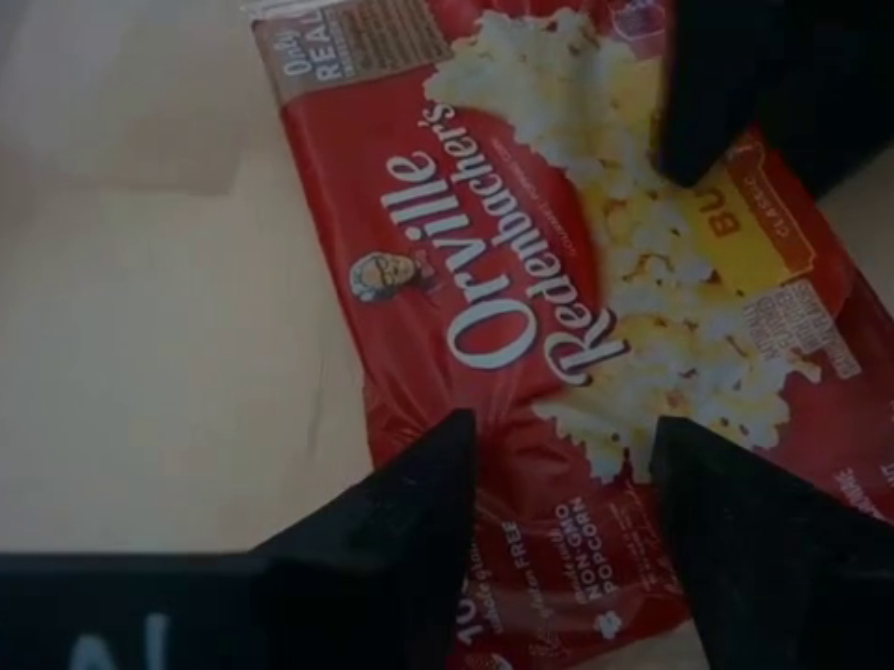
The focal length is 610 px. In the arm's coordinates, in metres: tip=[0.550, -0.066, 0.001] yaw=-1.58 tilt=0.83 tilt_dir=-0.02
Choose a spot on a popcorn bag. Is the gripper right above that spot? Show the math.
Popcorn bag: at (580, 298)
Spot straight below the gripper: (575, 445)
Gap right in the image ≈ 0.001 m
Gap up in the image ≈ 0.023 m
Image right, in the arm's axes = (cos(yaw), sin(yaw)) = (cos(-1.58), sin(-1.58)) = (-0.009, -1.000)
Image up, in the arm's axes = (-sin(yaw), cos(yaw)) = (1.000, -0.009)
Move = gap right × image right + gap up × image up = 0.001 × (-0.009, -1.000) + 0.023 × (1.000, -0.009) = (0.023, -0.001) m
Goal = tip + move = (0.550, -0.066) + (0.023, -0.001) = (0.573, -0.067) m
Length of the move = √(0.023² + (-0.001)²) = 0.023 m
Lined up (within 0.02 m)? 0.023 ≥ 0.02, so no
